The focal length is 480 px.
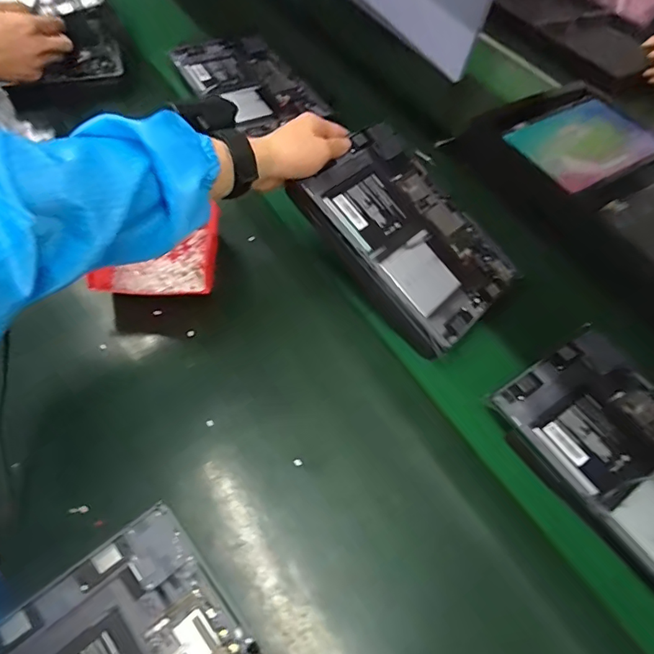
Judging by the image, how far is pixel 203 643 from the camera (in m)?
0.339

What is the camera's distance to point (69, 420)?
44.9 centimetres

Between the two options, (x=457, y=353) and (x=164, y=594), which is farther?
(x=457, y=353)

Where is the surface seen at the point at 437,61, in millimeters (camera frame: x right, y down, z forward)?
(158, -378, 683)

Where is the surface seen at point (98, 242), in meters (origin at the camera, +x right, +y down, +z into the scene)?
(-0.170, -0.063, 0.357)

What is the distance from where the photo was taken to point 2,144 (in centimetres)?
30.8

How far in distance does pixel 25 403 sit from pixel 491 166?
714 millimetres

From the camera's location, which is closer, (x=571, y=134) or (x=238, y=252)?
(x=238, y=252)

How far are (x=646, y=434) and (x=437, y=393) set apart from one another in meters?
0.204

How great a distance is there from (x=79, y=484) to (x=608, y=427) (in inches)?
19.54

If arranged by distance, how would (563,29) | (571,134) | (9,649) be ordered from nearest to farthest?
1. (9,649)
2. (571,134)
3. (563,29)

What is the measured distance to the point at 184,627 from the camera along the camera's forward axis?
343 mm

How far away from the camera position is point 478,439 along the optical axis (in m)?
0.468

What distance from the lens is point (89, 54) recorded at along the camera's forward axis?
720 mm

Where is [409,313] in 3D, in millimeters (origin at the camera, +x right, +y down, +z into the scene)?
(88, -14, 511)

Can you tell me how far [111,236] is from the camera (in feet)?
1.184

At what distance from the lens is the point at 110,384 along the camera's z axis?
1.559ft

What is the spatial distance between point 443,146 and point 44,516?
0.693m

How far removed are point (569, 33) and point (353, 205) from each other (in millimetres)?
799

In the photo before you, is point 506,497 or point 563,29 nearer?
point 506,497

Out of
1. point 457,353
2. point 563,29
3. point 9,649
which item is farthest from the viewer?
point 563,29

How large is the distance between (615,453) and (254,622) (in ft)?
1.176

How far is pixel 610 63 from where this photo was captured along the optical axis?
3.216 ft
